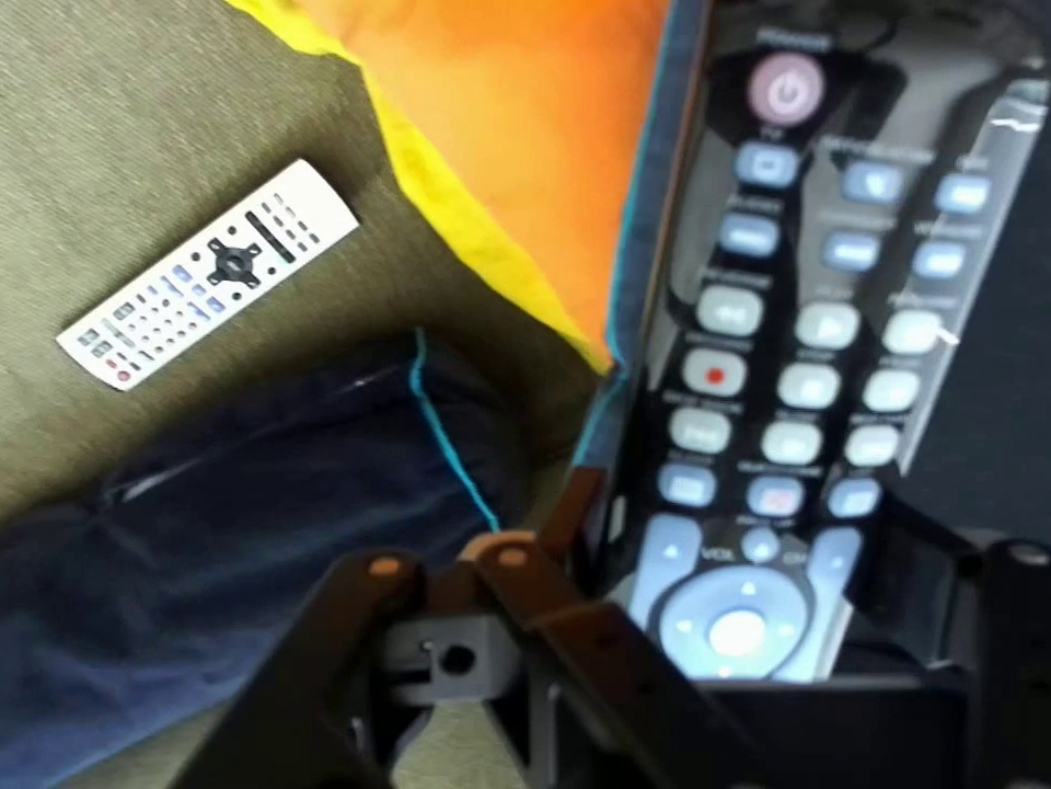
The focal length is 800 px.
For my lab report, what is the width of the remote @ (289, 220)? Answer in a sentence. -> From the image, the width of the remote @ (289, 220) is estimated at 5.1 centimeters.
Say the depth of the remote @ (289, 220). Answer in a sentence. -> The distance between the lens and the remote @ (289, 220) is 47.7 centimeters.
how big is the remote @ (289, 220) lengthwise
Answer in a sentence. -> At its longest, the remote @ (289, 220) measures roughly 19.5 centimeters.
